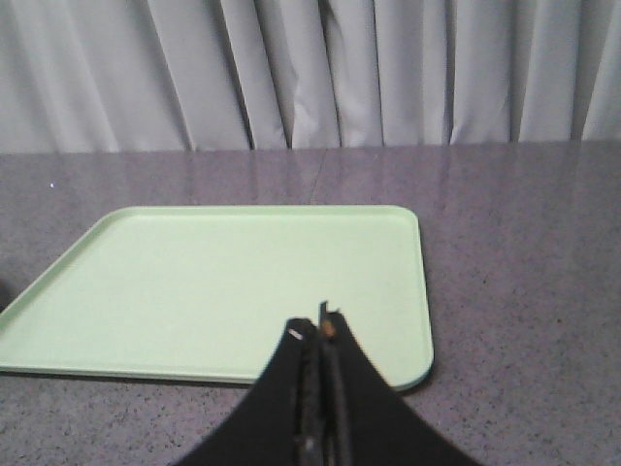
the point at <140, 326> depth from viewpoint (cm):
41.6
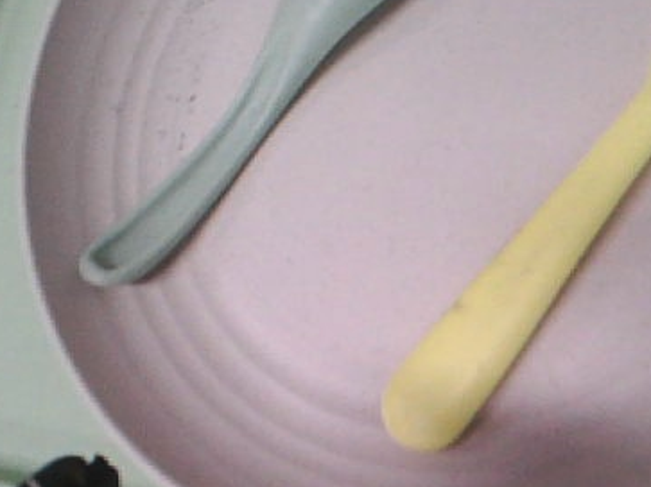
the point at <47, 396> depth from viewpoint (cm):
26.2
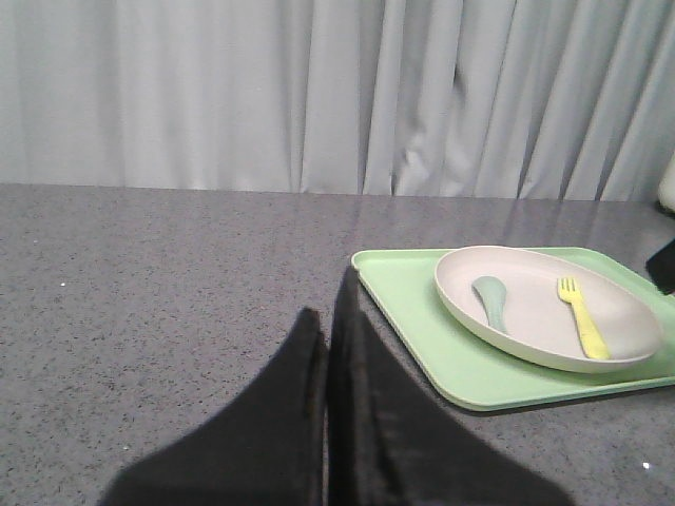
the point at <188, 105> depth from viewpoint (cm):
73.8
